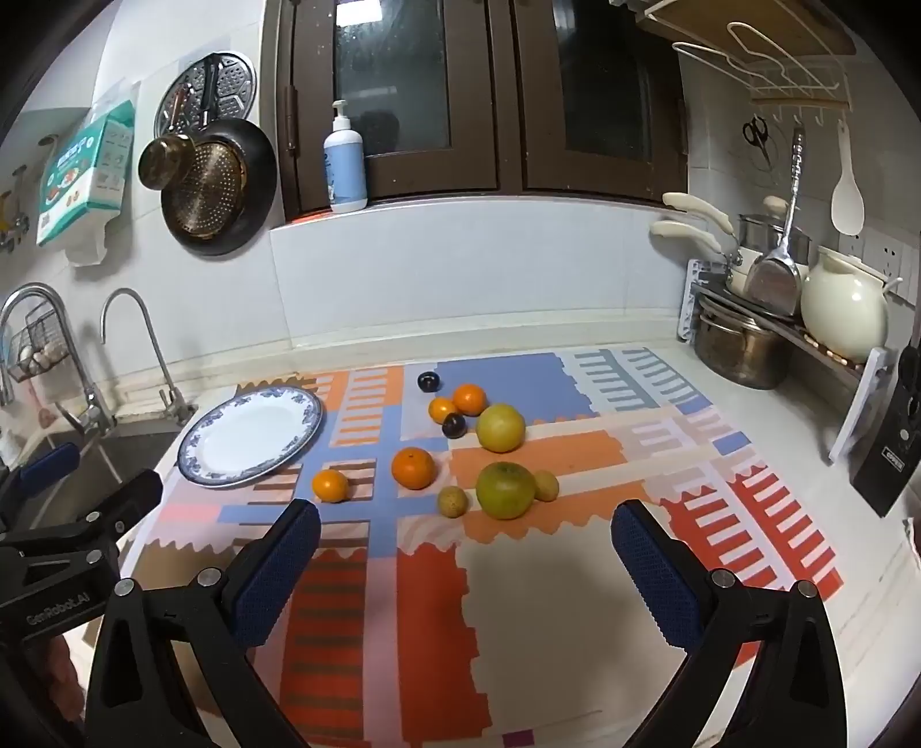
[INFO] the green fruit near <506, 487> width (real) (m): 0.05
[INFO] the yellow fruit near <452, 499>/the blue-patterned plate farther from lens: blue-patterned plate
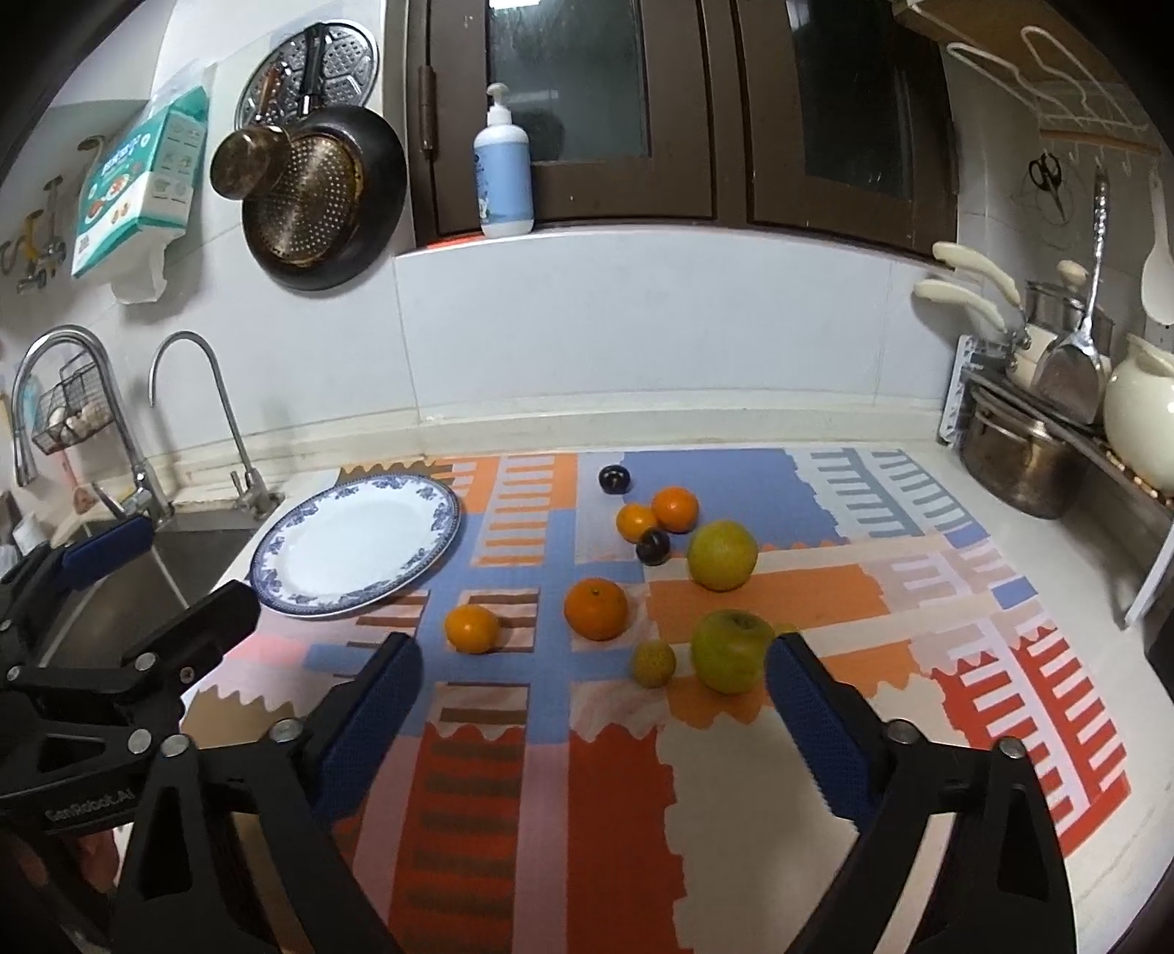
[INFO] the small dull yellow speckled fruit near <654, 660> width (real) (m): 0.03
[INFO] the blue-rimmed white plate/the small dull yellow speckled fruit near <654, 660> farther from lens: blue-rimmed white plate
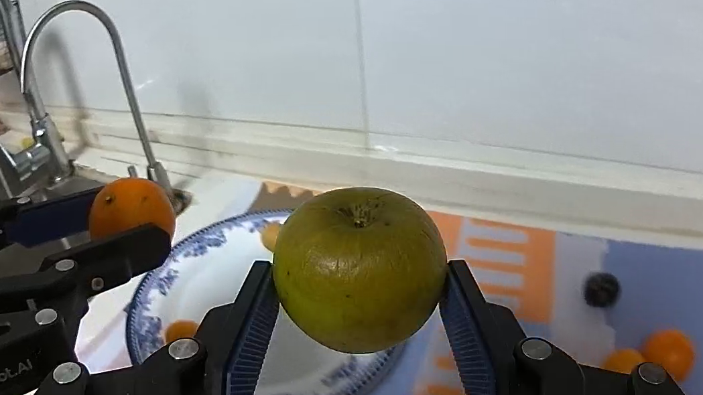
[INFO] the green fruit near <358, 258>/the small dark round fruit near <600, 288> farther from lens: small dark round fruit
